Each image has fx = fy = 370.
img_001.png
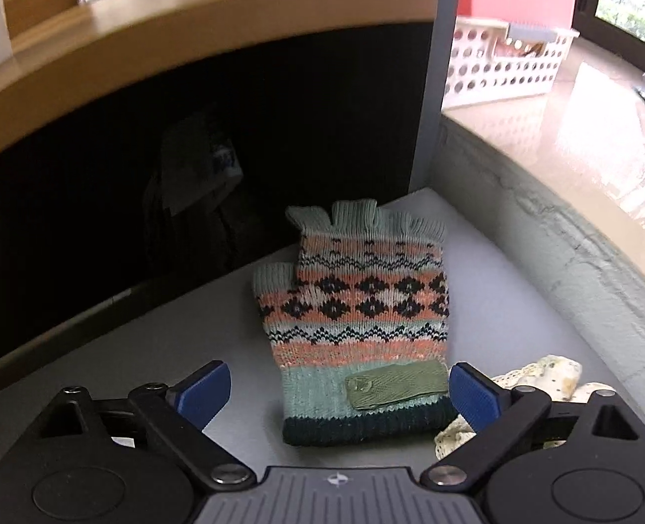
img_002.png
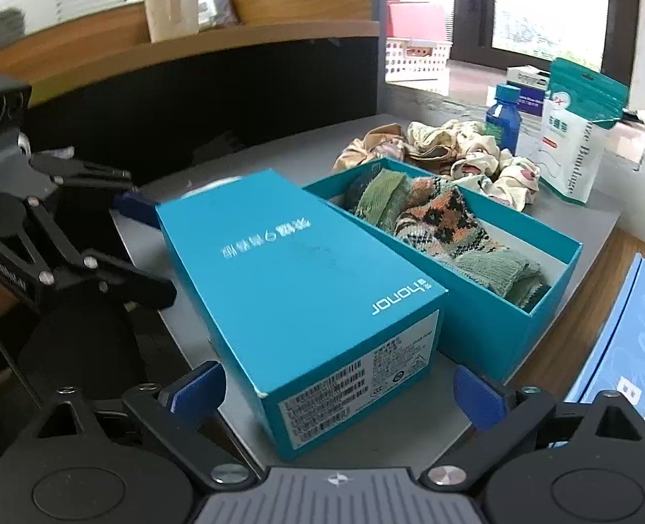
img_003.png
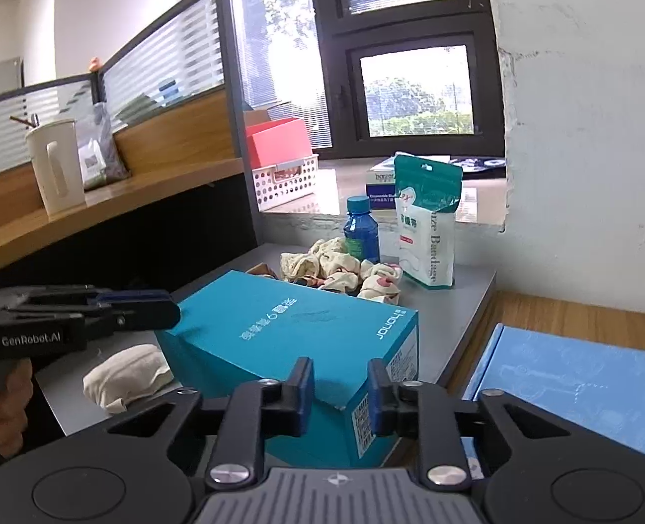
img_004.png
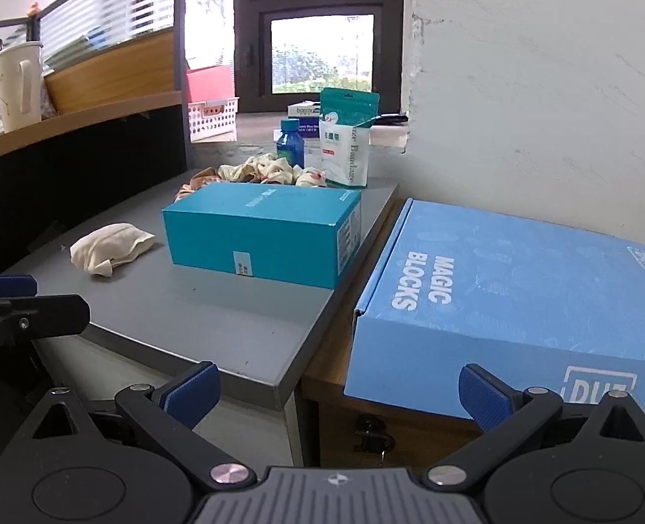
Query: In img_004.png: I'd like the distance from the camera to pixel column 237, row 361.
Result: about 21.8 cm
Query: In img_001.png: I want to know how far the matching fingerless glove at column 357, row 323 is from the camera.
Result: about 19.5 cm
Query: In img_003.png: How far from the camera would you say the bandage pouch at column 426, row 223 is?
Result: about 38.4 cm
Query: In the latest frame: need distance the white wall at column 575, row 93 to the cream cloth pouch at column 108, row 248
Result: about 65.6 cm
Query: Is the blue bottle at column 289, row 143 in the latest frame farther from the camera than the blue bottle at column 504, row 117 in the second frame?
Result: yes
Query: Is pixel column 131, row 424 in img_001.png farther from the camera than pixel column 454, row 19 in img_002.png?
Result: no
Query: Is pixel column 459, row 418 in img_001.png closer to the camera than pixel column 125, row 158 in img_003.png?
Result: yes
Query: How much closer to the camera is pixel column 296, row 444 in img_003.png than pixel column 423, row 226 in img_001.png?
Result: 6.3 cm
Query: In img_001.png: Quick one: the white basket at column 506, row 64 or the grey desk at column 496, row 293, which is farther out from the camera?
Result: the white basket
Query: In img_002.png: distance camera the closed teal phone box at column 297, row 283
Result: about 15.1 cm
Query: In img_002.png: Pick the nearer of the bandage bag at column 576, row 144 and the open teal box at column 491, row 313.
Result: the open teal box
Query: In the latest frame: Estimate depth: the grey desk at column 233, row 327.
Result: about 24.8 cm
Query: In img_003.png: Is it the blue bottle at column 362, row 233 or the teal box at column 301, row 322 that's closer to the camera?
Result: the teal box
